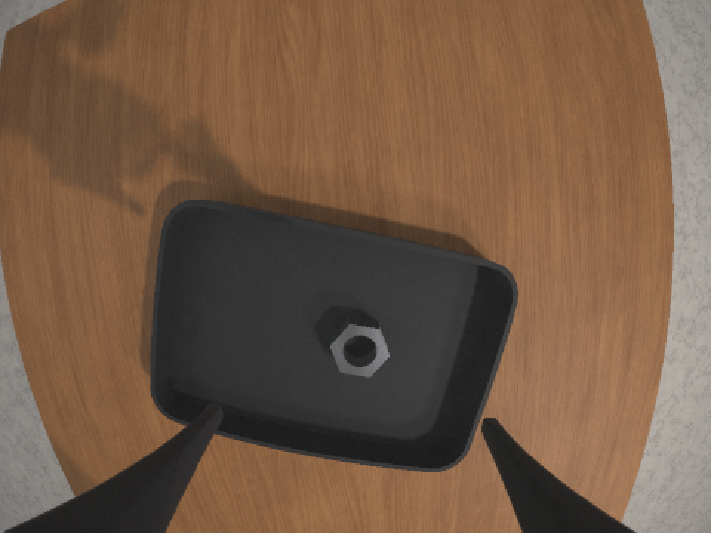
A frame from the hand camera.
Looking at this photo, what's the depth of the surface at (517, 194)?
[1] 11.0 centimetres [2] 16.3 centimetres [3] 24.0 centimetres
[3] 24.0 centimetres
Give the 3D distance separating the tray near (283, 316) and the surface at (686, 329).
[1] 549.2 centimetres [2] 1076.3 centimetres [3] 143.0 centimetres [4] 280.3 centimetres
[3] 143.0 centimetres
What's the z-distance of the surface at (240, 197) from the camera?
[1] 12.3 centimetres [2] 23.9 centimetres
[2] 23.9 centimetres
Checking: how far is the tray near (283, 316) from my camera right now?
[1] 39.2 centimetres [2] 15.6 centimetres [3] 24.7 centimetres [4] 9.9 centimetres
[3] 24.7 centimetres
